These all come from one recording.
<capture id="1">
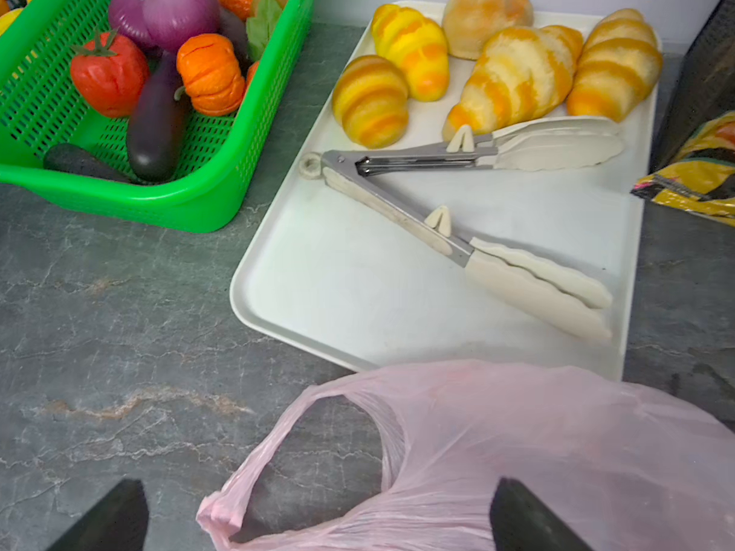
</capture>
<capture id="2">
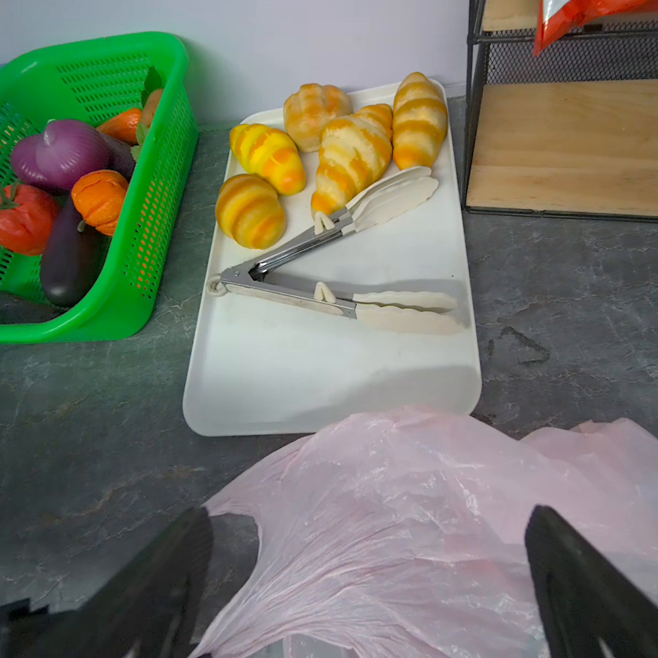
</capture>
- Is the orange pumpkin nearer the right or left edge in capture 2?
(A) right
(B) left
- (B) left
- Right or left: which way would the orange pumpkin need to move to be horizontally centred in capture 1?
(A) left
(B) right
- (B) right
